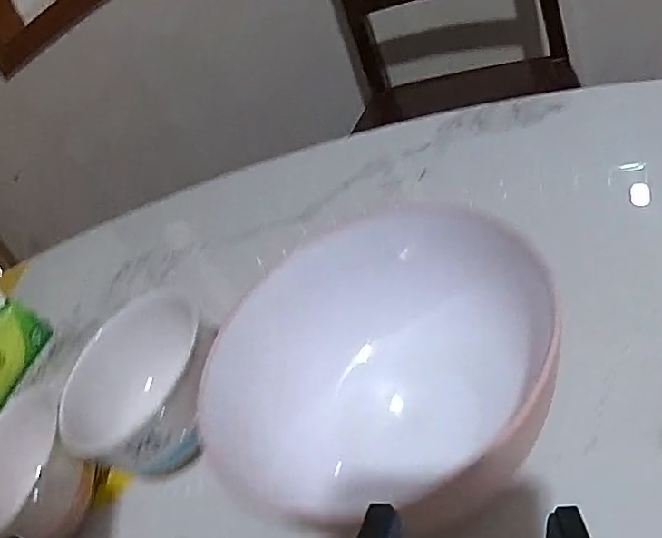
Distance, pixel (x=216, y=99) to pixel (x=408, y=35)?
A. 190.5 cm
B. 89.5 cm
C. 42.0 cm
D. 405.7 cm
C. 42.0 cm
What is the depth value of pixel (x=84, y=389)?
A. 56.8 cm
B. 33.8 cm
B. 33.8 cm
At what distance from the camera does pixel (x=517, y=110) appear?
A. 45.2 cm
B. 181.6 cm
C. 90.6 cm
A. 45.2 cm
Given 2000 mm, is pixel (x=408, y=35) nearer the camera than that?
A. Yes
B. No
A. Yes
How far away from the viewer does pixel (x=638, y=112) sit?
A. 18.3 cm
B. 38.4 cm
B. 38.4 cm
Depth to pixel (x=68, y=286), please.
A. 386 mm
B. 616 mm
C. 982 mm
B. 616 mm
